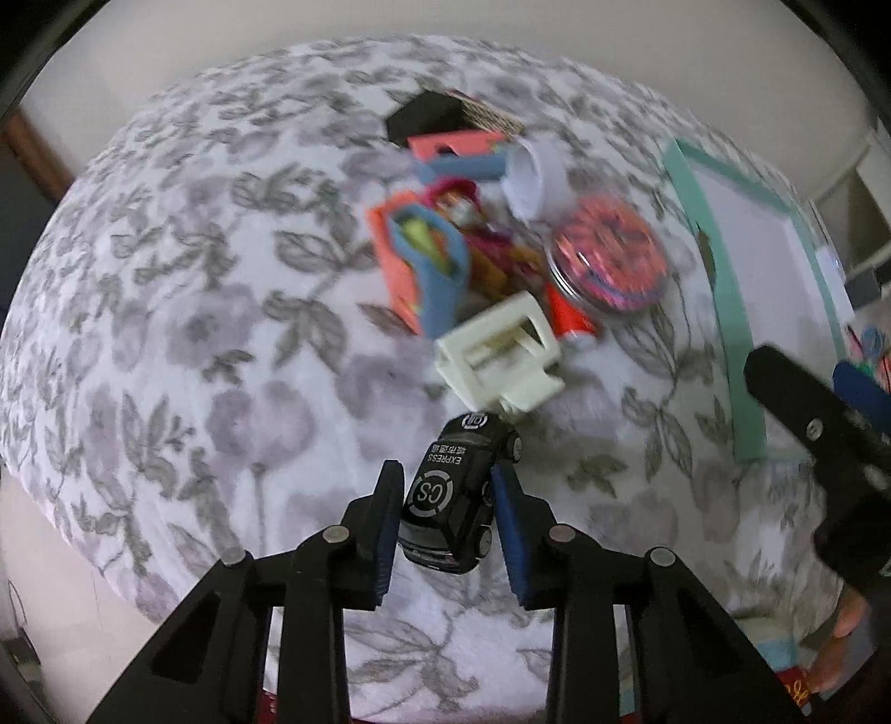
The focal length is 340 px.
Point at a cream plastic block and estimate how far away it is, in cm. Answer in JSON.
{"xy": [499, 357], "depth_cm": 15.8}
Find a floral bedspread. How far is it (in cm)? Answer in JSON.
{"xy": [195, 362], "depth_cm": 16.7}
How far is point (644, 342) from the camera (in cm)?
18.2
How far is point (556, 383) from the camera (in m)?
0.148
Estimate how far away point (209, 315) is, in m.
0.175
